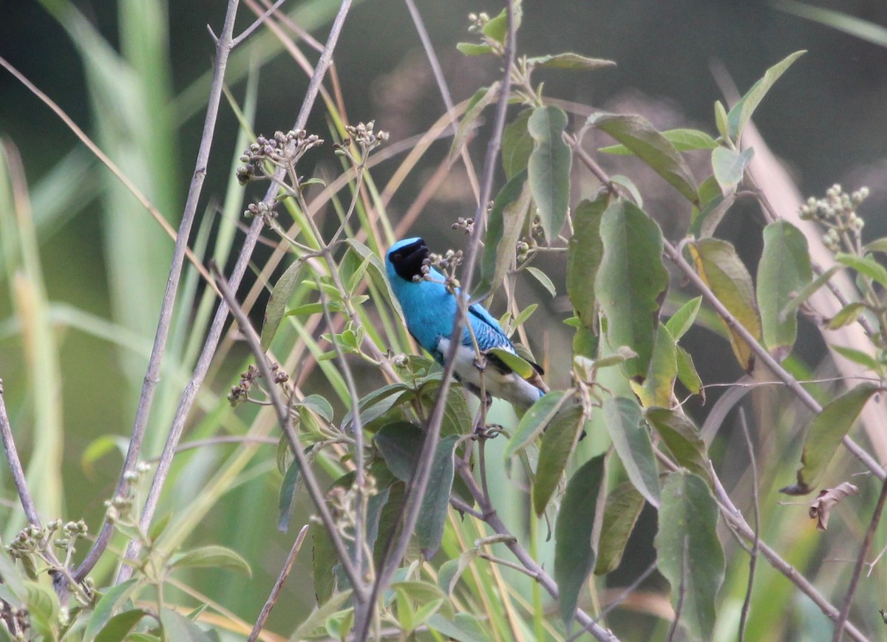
The distance from the camera to the yellowing leaf near x=730, y=290 is 106.1 cm.
In this photo, of the green leaf near x=631, y=280 and the thin bare branch near x=290, y=434, the one closer to the camera is the thin bare branch.
The estimated distance from the green leaf near x=631, y=280 to the yellowing leaf near x=730, y=290 is 11.8 cm.
The thin bare branch near x=290, y=434 lies at a distance from the twig near x=358, y=454 of about 6.2 cm.
The true width of the green leaf near x=631, y=280 is 4.7 cm.
Physically, the yellowing leaf near x=730, y=290 is about 9.2 cm in length.
The twig near x=358, y=454 measures 0.4 cm across.
